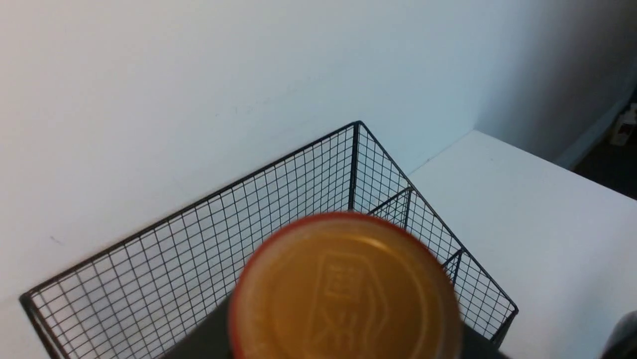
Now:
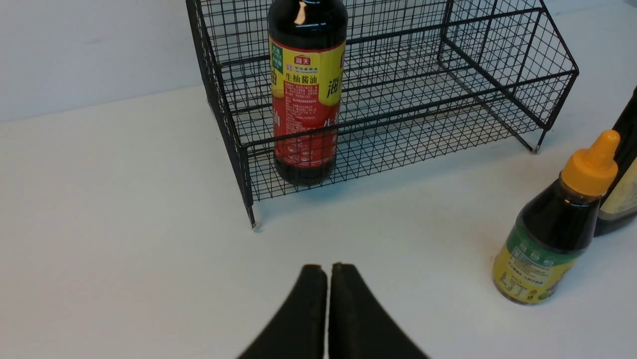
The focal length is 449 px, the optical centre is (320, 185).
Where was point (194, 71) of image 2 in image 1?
out of view
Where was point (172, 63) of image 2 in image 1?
out of view
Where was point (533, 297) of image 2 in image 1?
out of view
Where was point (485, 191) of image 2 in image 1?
out of view
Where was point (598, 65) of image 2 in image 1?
[493, 215]
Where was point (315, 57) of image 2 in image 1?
out of view
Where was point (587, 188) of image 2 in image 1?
out of view
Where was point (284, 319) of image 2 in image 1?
on the gripper
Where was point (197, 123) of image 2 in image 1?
out of view
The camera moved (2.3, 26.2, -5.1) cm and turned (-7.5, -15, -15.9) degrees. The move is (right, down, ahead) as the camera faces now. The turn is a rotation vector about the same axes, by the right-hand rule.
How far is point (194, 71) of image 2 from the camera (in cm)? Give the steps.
Match in image 1: out of view, so can't triangulate
Depth by eye: about 62.1 cm
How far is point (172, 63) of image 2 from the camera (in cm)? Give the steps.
Match in image 1: out of view, so can't triangulate
Depth by eye: about 60.0 cm
